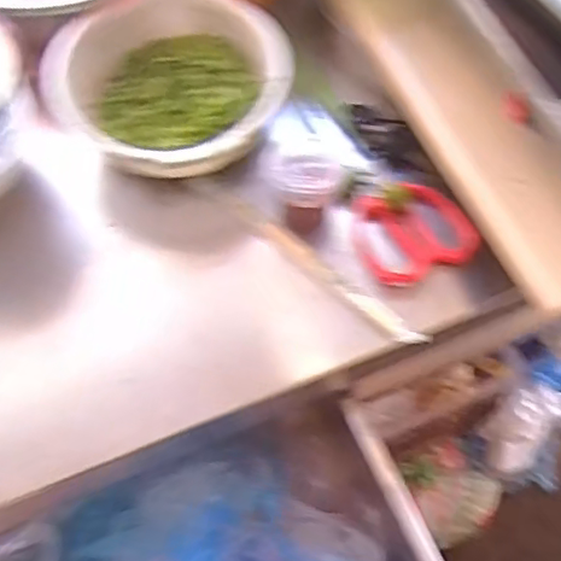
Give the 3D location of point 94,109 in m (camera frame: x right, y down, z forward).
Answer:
(-0.165, -0.152, 0.630)

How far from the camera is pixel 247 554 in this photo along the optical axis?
60.7 centimetres

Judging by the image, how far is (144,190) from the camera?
0.642 metres

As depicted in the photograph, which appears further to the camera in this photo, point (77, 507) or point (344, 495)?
point (344, 495)

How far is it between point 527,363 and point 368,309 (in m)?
0.561

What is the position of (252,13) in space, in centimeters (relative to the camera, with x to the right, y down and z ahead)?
(-2.4, -23.0, 61.1)

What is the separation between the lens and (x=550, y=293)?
1.680 feet

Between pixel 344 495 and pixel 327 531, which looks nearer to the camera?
pixel 327 531

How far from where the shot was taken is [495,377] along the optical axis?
102.4 cm

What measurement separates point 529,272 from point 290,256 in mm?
193

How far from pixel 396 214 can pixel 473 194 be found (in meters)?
0.070

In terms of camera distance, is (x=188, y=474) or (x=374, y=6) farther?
(x=374, y=6)

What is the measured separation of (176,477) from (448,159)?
14.11 inches

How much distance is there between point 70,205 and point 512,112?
413mm

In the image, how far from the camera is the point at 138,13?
678 millimetres

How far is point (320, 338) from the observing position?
0.897 m

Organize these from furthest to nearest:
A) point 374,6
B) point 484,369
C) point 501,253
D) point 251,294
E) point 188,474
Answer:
point 484,369 > point 251,294 > point 374,6 > point 188,474 > point 501,253

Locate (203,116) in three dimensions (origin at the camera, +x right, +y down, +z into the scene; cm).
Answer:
(-6.8, -14.6, 62.7)

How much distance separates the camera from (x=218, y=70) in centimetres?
67.5

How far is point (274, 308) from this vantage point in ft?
2.882

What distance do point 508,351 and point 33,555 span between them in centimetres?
71.4

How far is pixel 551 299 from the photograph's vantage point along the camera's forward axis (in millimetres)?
511

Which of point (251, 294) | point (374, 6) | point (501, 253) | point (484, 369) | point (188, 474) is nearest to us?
point (501, 253)
